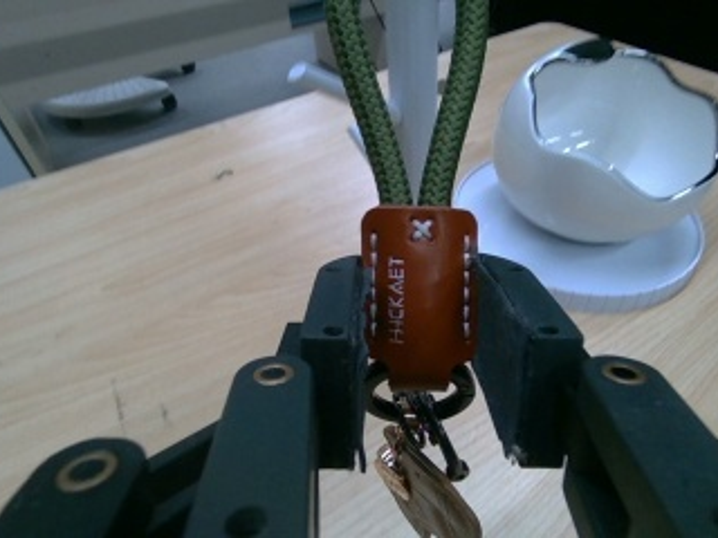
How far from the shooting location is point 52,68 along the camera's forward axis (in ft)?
3.980

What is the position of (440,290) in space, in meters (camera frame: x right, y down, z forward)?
(0.016, 0.004, 0.094)

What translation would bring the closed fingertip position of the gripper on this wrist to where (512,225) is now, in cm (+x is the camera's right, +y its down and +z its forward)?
(9.5, -3.8, 22.4)

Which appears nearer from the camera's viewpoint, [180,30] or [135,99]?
[180,30]

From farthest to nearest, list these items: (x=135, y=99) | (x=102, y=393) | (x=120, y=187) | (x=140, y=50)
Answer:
1. (x=135, y=99)
2. (x=140, y=50)
3. (x=120, y=187)
4. (x=102, y=393)

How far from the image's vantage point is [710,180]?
264 mm

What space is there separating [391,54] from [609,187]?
5.64 inches

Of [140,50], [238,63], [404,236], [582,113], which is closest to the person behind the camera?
[404,236]

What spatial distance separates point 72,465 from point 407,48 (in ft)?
0.578

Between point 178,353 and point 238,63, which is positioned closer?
point 178,353

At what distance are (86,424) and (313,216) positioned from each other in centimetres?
20.3

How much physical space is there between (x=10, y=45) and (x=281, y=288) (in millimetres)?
1235

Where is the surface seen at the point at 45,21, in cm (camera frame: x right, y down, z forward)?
(-73.7, -58.5, 115.8)

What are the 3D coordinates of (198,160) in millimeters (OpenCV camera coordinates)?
(-146, -100, 449)

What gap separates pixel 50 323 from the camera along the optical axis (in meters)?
0.309

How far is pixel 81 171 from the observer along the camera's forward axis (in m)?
0.444

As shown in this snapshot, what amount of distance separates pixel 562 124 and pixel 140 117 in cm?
181.3

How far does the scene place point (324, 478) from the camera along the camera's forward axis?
22.9 centimetres

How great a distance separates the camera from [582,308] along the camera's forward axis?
291 millimetres

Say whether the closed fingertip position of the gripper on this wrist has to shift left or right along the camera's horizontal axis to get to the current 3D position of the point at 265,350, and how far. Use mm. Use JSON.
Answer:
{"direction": "left", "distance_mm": 66}

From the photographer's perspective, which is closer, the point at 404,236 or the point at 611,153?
the point at 404,236

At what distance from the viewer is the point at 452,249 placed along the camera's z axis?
0.095m

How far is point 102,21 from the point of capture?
4.004 feet

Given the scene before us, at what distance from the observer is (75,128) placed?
5.837 ft

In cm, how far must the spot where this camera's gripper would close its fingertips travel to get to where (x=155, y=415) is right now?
20.0

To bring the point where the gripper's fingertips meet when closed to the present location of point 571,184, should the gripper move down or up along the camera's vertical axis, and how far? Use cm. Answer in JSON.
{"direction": "up", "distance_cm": 5.4}

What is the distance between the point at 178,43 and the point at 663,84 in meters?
1.341
